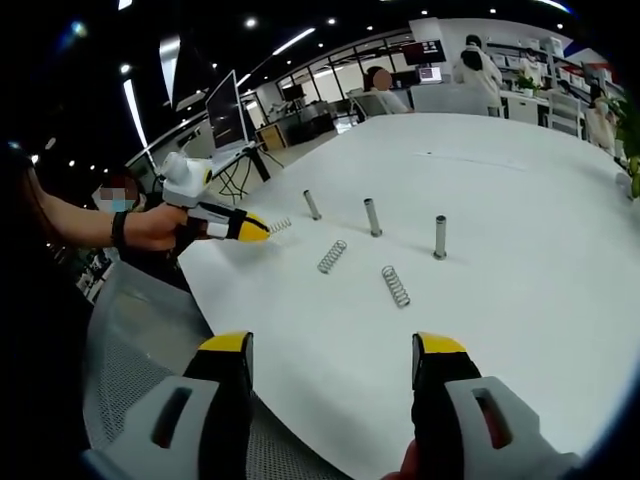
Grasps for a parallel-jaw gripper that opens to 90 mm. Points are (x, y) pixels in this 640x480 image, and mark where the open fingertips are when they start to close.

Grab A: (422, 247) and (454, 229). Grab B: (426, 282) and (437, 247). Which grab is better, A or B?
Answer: A

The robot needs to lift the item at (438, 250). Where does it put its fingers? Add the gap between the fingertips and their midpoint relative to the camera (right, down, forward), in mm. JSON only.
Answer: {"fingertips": [[430, 237], [450, 241]], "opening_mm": 25, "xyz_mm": [128, -5, 220]}

